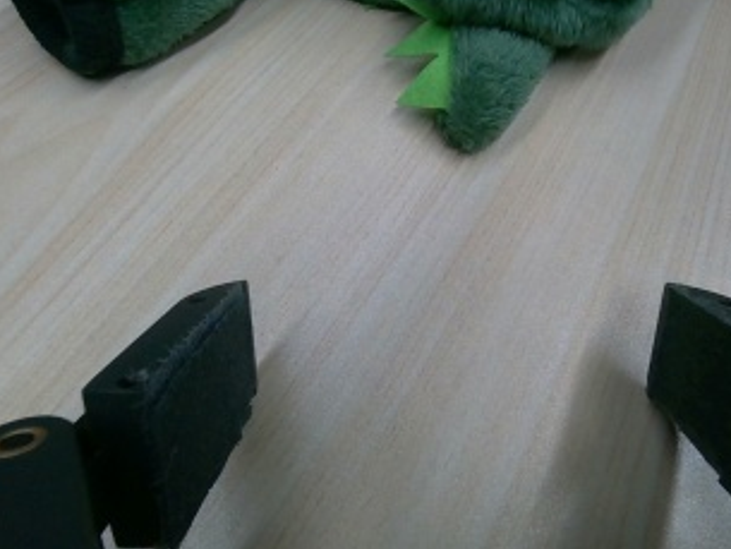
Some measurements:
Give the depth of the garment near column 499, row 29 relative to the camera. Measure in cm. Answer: 12.5 cm.
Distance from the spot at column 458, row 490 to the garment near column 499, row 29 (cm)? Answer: 10.5 cm.
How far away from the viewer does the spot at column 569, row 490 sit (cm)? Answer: 9.0 cm.
